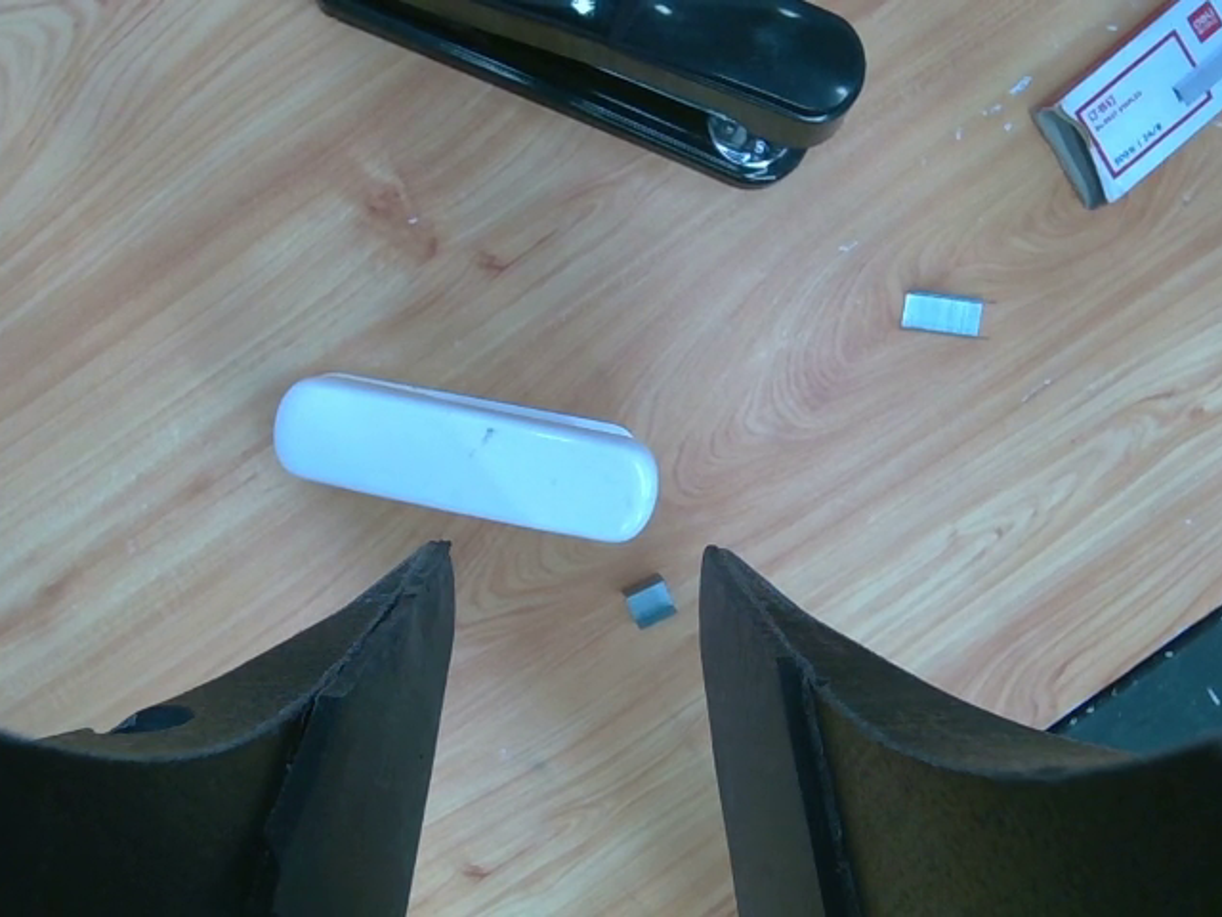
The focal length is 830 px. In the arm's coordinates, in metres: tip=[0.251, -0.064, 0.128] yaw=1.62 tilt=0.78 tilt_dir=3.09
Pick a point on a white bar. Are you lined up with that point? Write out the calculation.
White bar: at (457, 453)
Going straight down, the gripper lands at: (546, 500)
Error right in the picture ≈ -0.023 m
Error up in the picture ≈ 0.012 m
Picture right, in the arm's axes = (cos(yaw), sin(yaw)) = (cos(1.62), sin(1.62)) = (-0.049, 0.999)
Picture up, in the arm's axes = (-sin(yaw), cos(yaw)) = (-0.999, -0.049)
Move = error right × picture right + error up × picture up = -0.023 × (-0.049, 0.999) + 0.012 × (-0.999, -0.049) = (-0.011, -0.024) m
Target = tip + move = (0.251, -0.064) + (-0.011, -0.024) = (0.240, -0.088) m
Distance to move = √((-0.011)² + (-0.024)²) = 0.026 m
Lined up (within 0.02 m)? 0.026 ≥ 0.02, so no
